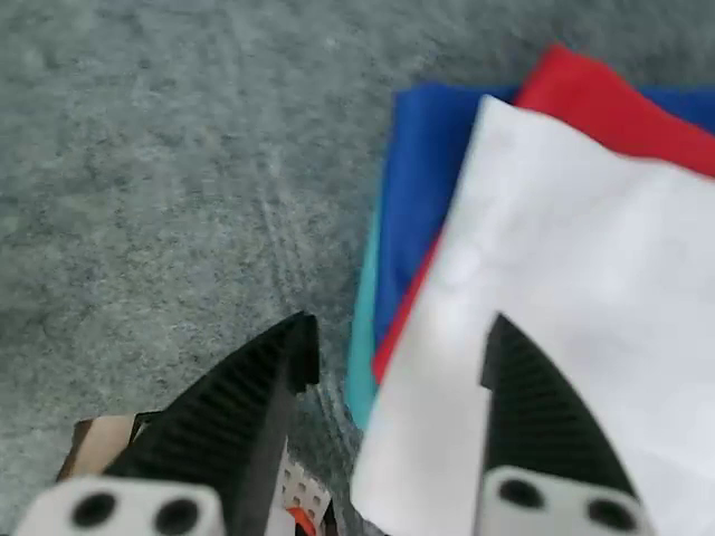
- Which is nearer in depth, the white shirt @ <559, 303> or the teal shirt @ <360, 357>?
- the white shirt
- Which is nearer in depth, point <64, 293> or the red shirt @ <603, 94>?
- the red shirt @ <603, 94>
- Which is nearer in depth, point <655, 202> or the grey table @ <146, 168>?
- point <655, 202>
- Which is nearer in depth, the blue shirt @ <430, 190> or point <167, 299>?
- the blue shirt @ <430, 190>
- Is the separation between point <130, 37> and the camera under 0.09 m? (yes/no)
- no
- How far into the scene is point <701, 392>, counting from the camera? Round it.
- 17 cm
